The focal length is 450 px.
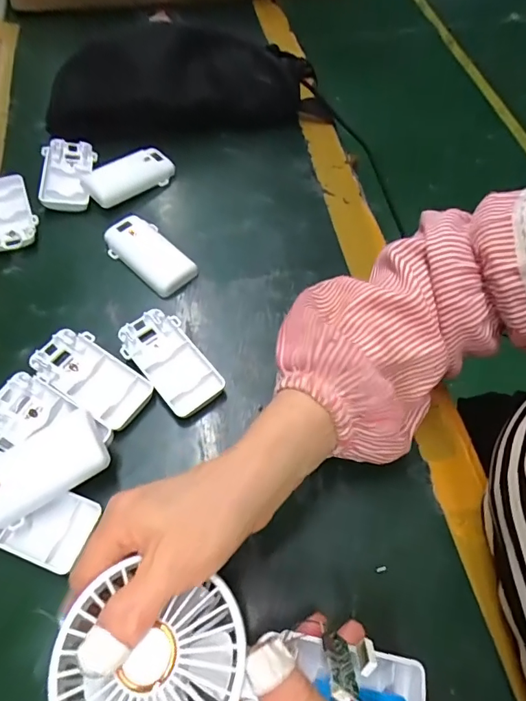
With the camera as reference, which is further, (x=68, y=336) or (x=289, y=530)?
(x=68, y=336)

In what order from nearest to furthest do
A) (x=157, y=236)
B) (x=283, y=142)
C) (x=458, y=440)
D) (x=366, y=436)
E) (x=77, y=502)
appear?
1. (x=366, y=436)
2. (x=77, y=502)
3. (x=458, y=440)
4. (x=157, y=236)
5. (x=283, y=142)

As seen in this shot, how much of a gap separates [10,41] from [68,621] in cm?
72.1

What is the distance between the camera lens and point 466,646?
275 millimetres

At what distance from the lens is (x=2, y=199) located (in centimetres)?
44.2

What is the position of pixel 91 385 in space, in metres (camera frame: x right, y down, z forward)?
(-0.134, 0.027, 0.349)

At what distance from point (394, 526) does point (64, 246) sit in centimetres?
38.1

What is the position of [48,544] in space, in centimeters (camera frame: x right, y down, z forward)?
(-13.8, 12.5, 28.8)

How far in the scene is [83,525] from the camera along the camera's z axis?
29.4cm

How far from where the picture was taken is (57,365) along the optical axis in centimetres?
35.9

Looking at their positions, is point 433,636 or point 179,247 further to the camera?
point 179,247

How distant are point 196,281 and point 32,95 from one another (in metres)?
0.370

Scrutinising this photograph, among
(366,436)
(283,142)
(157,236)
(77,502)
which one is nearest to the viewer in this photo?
(366,436)

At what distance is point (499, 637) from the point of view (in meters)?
0.274

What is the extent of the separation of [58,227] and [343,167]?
1.017ft

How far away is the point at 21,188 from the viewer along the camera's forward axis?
17.56 inches

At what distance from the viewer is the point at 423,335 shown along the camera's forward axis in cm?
27.4

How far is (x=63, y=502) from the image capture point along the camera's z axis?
0.302 m

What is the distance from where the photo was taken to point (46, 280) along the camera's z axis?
1.334 ft

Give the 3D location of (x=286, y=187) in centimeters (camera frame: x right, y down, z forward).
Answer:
(2.5, -17.5, 47.9)

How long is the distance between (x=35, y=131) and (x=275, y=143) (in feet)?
0.894

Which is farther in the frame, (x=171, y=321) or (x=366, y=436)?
(x=171, y=321)

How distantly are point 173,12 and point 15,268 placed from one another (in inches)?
20.46
